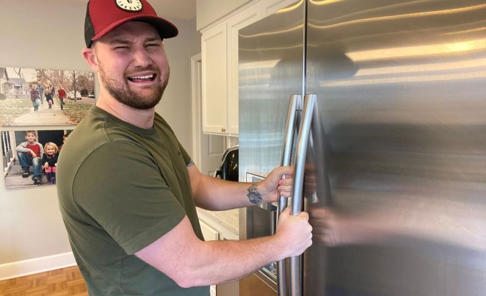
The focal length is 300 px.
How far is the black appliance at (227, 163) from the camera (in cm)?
220.3
